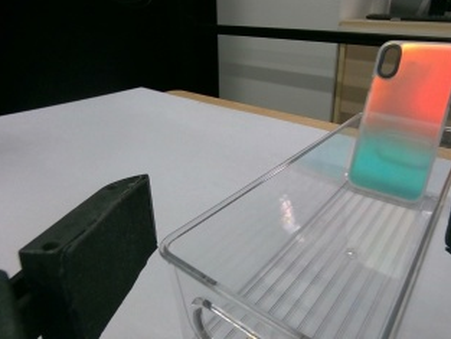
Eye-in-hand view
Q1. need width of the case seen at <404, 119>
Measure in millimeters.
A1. about 71 millimeters

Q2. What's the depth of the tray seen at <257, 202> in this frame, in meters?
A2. about 0.193 meters

